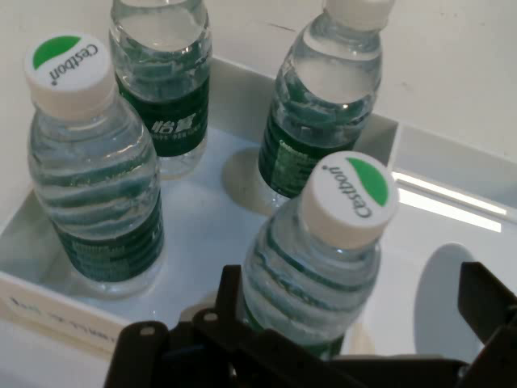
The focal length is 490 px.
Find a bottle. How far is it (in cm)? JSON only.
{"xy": [313, 260], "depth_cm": 18.5}
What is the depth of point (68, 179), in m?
0.21
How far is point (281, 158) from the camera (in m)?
0.31
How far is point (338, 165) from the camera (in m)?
0.17
